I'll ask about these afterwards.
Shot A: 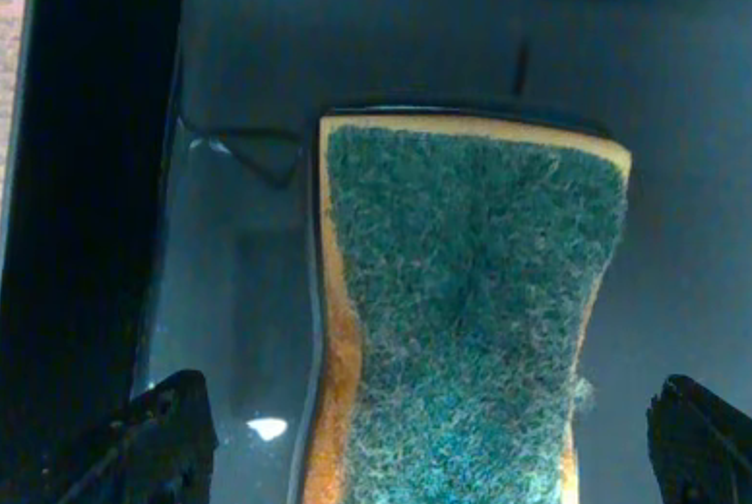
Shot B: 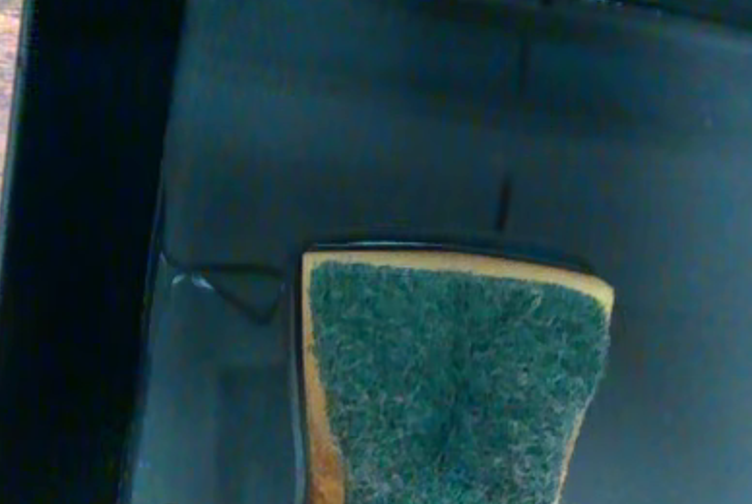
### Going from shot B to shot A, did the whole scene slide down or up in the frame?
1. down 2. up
2

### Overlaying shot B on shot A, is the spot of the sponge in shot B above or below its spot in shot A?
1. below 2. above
1

